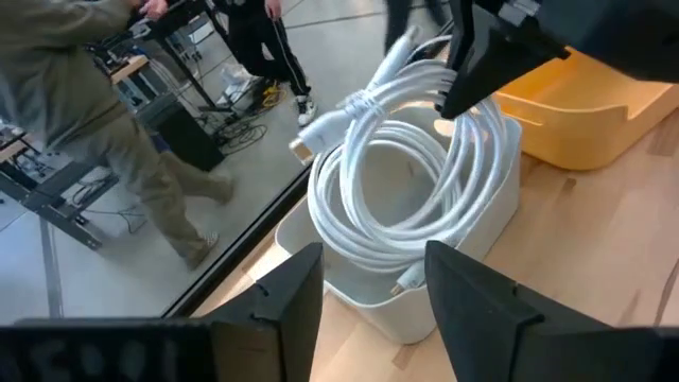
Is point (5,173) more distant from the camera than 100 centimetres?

yes

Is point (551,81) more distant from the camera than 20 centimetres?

yes

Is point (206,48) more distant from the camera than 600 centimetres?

no

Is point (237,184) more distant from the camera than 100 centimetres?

yes

